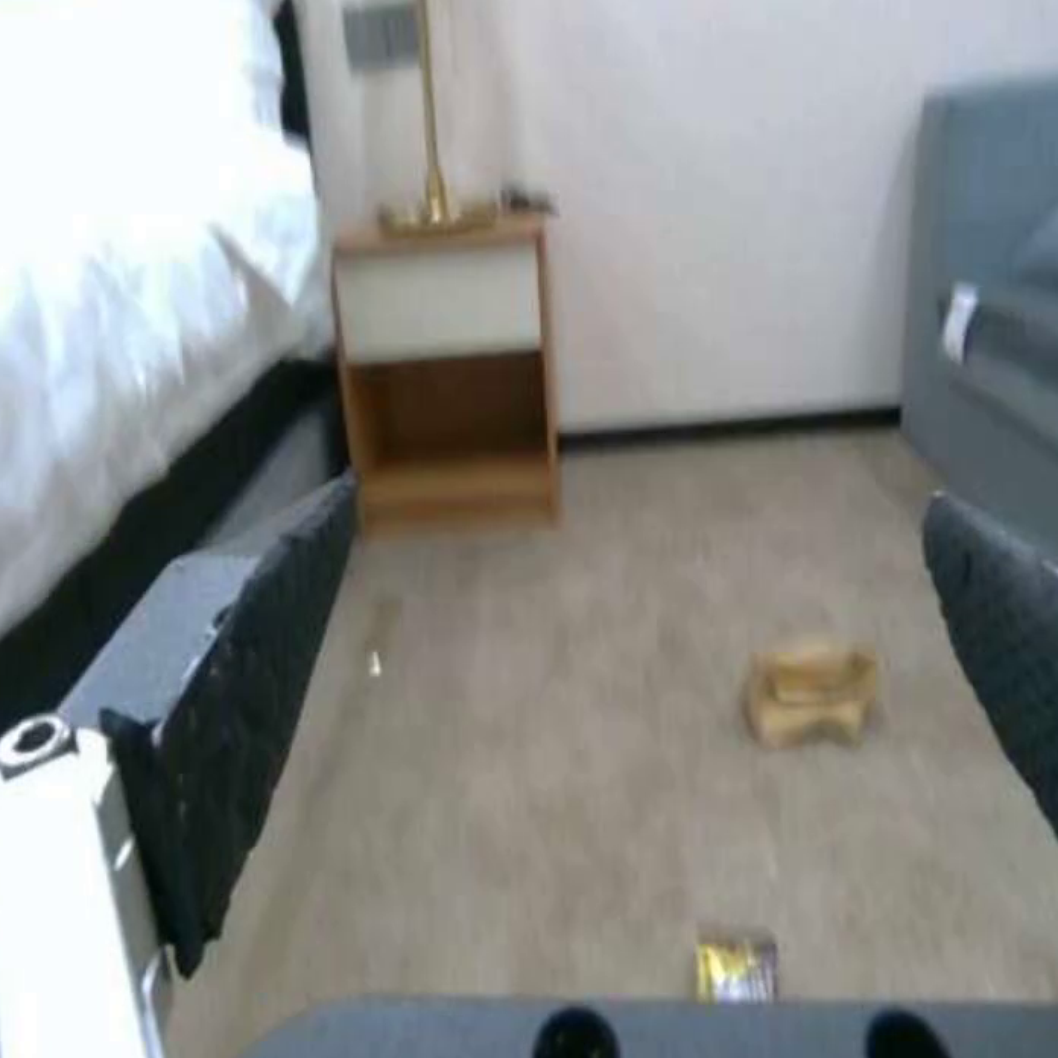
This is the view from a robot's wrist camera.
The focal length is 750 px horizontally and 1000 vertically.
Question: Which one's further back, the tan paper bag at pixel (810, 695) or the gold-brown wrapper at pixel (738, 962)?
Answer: tan paper bag

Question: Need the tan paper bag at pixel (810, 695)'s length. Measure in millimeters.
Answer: 174

